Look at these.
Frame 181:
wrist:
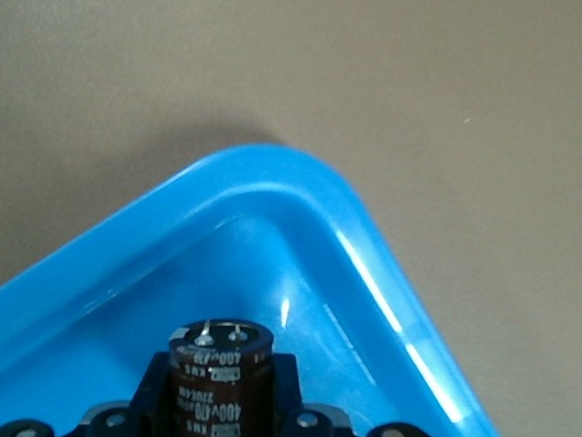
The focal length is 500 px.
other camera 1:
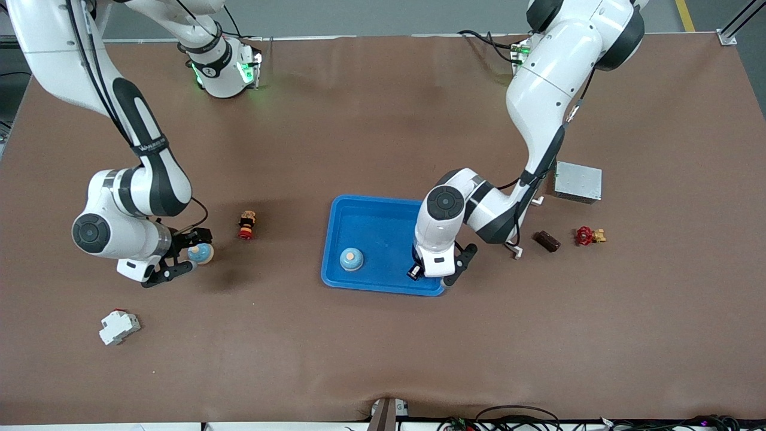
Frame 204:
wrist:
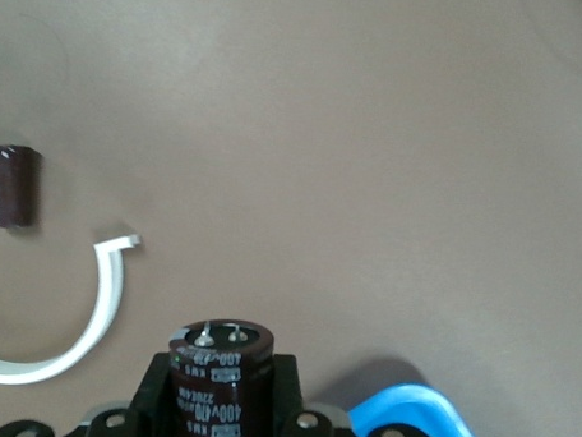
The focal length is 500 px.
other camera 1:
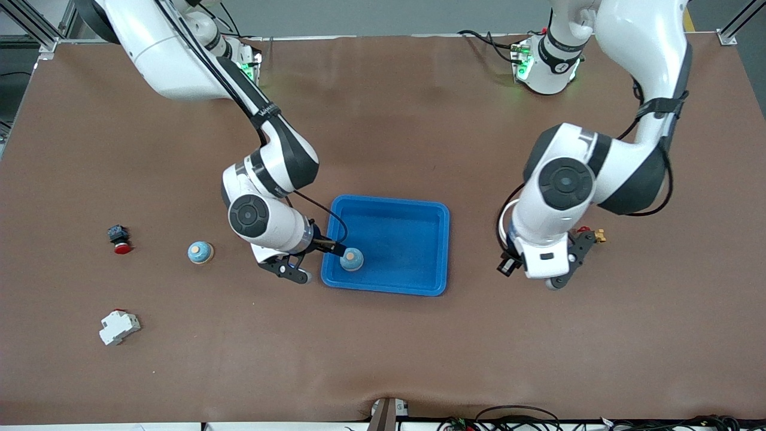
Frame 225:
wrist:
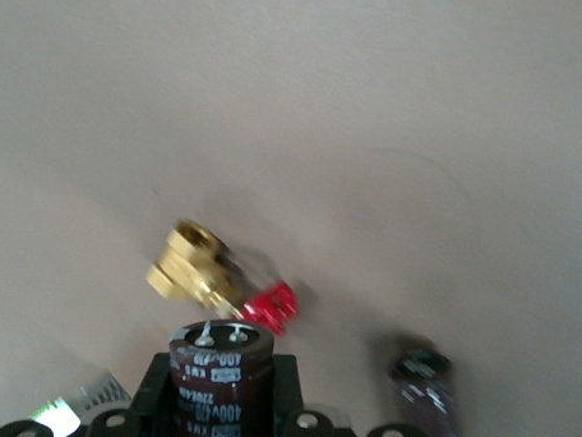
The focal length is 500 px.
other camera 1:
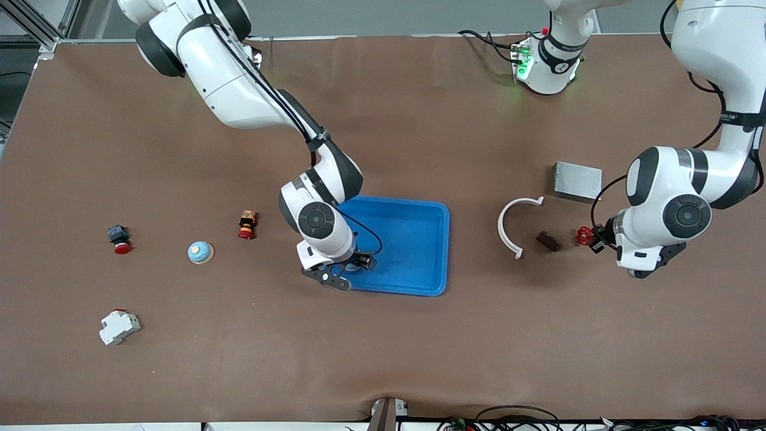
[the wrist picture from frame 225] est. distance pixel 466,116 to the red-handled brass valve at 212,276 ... 0.14 m.
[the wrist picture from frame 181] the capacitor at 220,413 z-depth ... 0.13 m.
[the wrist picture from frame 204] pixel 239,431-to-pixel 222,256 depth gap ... 0.25 m.
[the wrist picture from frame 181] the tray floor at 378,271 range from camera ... 0.15 m.
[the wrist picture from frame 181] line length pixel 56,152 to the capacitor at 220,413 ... 0.10 m.
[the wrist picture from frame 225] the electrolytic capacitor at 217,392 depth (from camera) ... 0.13 m.
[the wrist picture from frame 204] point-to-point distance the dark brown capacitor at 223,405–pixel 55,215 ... 0.30 m.
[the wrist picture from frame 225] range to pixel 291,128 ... 0.24 m.
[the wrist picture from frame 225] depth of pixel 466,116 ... 0.22 m.
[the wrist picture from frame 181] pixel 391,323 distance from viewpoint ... 0.15 m.
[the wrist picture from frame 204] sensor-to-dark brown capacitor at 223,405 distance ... 0.13 m.
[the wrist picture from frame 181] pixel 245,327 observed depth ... 0.15 m.
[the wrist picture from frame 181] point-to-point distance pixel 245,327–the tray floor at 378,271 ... 0.04 m.
